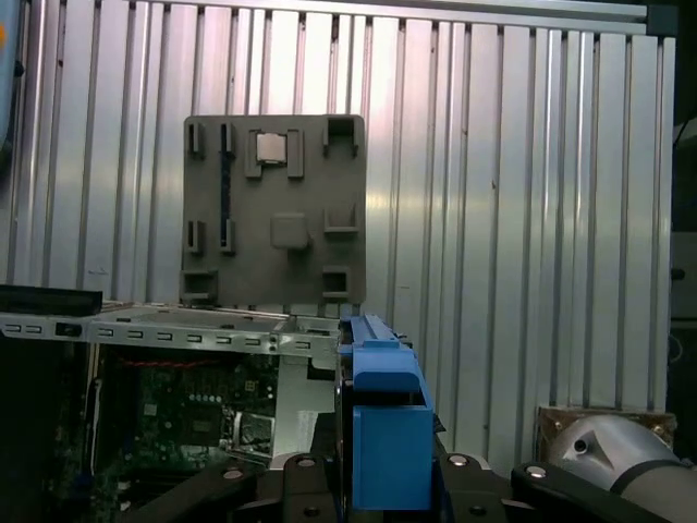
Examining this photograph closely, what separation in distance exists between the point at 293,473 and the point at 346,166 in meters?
0.429

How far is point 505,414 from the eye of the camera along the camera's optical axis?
508 mm

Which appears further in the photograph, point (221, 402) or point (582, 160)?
point (582, 160)

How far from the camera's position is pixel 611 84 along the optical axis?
52.5 centimetres

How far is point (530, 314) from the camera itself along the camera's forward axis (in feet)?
1.678

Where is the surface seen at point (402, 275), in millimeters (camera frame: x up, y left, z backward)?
(-10, -66, -508)

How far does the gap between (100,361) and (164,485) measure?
0.507ft

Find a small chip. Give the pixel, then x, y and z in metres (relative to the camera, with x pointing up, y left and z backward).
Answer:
(274, 148), at (0.133, 0.080, -0.489)

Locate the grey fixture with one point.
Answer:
[273, 208]

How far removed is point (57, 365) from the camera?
46.3 cm

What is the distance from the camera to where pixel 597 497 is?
0.097 metres

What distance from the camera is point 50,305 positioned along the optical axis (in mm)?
343

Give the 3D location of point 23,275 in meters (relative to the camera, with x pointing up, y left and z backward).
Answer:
(-0.010, 0.372, -0.492)

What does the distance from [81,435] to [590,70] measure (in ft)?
2.396

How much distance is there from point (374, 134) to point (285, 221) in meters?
0.212

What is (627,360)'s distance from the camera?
0.514 m

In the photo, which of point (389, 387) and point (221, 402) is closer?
point (389, 387)

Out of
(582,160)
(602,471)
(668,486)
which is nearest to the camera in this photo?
(668,486)

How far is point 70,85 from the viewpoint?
0.501 m
